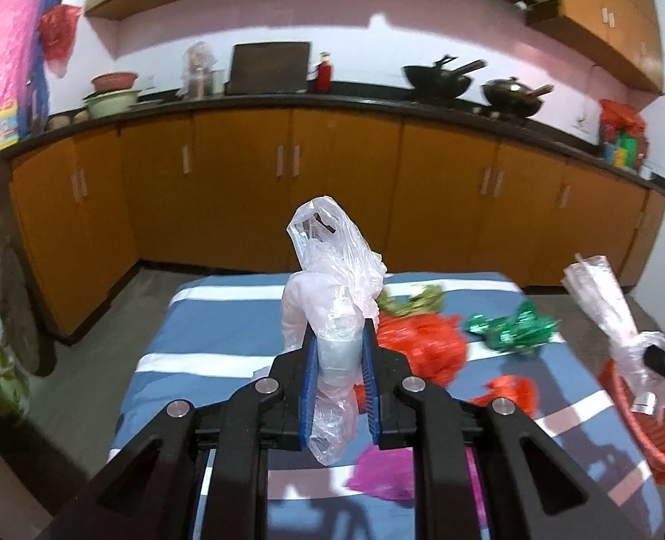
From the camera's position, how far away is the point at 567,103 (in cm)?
115.3

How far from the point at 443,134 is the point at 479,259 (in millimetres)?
550

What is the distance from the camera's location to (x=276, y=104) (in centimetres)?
85.4

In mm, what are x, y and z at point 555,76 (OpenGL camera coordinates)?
(1337, 1147, -1078)

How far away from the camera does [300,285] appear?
12.4 cm

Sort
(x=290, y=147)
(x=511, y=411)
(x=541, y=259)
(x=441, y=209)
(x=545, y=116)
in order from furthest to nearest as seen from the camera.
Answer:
1. (x=545, y=116)
2. (x=541, y=259)
3. (x=441, y=209)
4. (x=290, y=147)
5. (x=511, y=411)

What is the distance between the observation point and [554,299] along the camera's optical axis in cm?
121.6

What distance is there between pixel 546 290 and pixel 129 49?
2846mm

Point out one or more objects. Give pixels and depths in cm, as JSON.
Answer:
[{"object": "striped tablecloth", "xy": [228, 327], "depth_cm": 33.9}, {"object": "pale pink bag", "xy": [337, 269], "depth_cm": 13.9}]

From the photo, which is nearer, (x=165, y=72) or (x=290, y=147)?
(x=290, y=147)

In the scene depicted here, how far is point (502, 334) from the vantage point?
12.49 inches

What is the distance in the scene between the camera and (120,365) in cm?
79.9

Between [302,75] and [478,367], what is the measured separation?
1438 millimetres

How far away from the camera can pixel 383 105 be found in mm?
838

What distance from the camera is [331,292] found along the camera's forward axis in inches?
4.73

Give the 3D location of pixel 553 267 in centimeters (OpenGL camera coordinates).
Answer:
(108.3, -0.3, -114.5)

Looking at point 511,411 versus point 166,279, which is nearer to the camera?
point 511,411

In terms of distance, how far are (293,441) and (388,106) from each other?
0.983m
